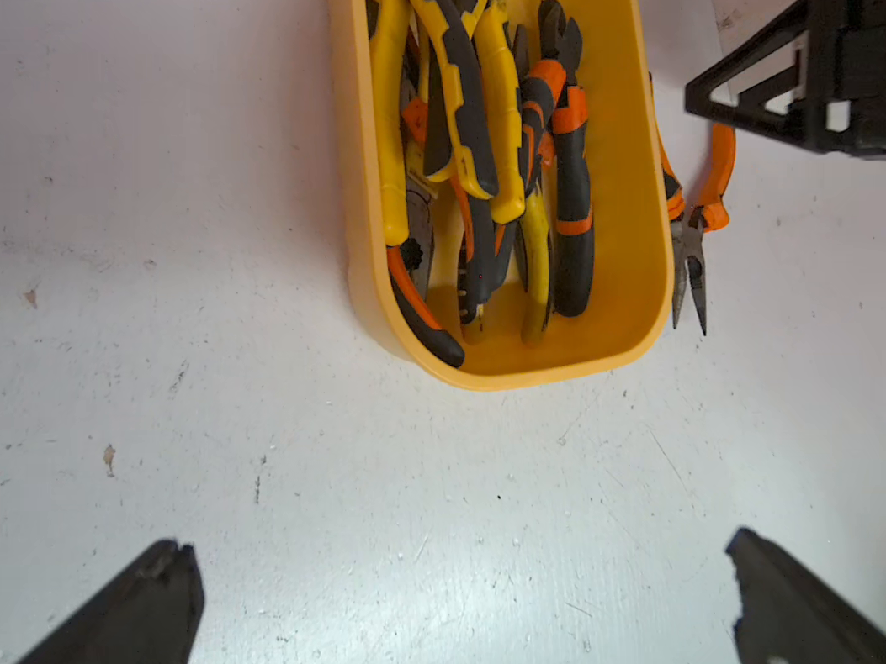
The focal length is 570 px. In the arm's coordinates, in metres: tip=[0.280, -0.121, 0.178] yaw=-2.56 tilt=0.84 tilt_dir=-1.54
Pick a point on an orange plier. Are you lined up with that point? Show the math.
Orange plier: at (710, 218)
Going straight down, the gripper lands at: (259, 463)
Gap right in the picture ≈ 0.281 m
Gap up in the picture ≈ 0.132 m
Picture right, in the arm's axes = (cos(yaw), sin(yaw)) = (cos(-2.56), sin(-2.56)) = (-0.836, -0.549)
Picture up, in the arm's axes = (-sin(yaw), cos(yaw)) = (0.549, -0.836)
Move = gap right × picture right + gap up × picture up = 0.281 × (-0.836, -0.549) + 0.132 × (0.549, -0.836) = (-0.162, -0.265) m
Target = tip + move = (0.280, -0.121) + (-0.162, -0.265) = (0.118, -0.386) m
Distance to move = √((-0.162)² + (-0.265)²) = 0.311 m
Lined up (within 0.02 m)? 0.311 ≥ 0.02, so no
